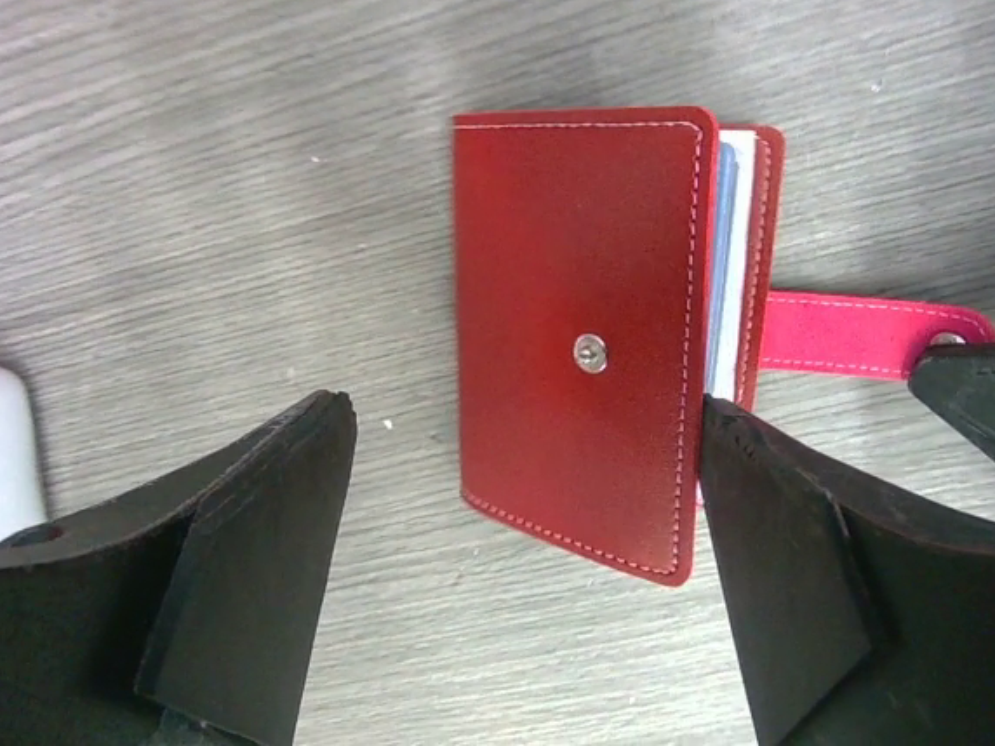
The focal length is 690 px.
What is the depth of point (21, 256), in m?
0.196
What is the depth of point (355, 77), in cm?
17.6
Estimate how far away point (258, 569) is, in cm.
9.5
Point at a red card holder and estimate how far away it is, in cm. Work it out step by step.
Location: (583, 228)
Endpoints: (586, 110), (586, 555)
Span in the image = 555 − 110 = 445 px
Actual span ≈ 10.3 cm
Depth = focal length × actual span / span in the image = 690 × 10.3 / 445 = 16.0 cm
